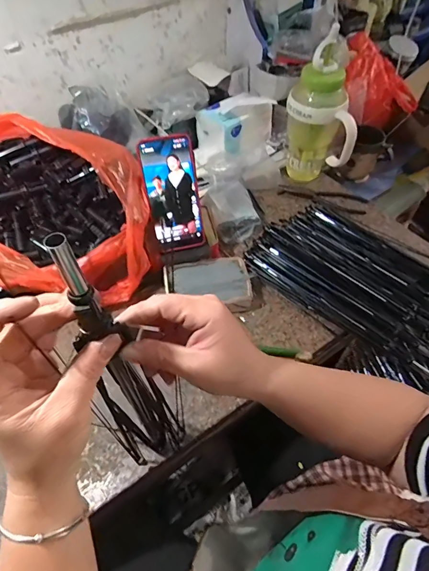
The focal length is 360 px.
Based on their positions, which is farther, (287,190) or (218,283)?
(287,190)

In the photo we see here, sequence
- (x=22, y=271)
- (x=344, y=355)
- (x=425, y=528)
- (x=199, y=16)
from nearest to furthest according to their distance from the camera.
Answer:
1. (x=425, y=528)
2. (x=22, y=271)
3. (x=344, y=355)
4. (x=199, y=16)

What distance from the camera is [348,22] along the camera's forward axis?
2.894ft

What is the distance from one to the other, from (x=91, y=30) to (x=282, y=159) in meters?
0.449

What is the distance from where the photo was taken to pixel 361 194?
882 mm

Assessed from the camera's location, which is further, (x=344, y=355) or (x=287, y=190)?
(x=287, y=190)

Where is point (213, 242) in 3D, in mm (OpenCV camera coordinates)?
(-2, -73, 609)

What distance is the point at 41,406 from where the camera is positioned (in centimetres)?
20.8

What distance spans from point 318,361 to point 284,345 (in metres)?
0.061

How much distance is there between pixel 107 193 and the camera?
1.730 feet

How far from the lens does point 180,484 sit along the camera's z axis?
3.578 feet

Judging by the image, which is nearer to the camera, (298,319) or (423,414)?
(423,414)

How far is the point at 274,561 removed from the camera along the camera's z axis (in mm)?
269

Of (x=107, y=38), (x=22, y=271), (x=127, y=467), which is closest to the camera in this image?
(x=127, y=467)

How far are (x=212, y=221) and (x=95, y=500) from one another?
0.448 m

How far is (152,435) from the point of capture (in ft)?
1.466

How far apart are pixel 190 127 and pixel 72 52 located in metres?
0.263

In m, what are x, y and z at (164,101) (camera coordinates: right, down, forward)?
(-0.106, -0.389, 0.767)

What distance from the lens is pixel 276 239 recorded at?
2.043 ft

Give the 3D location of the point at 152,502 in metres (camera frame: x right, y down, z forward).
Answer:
(-0.182, 0.643, 1.071)

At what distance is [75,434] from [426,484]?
0.270 meters

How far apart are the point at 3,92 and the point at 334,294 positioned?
0.693 m

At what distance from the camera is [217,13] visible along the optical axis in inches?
32.23
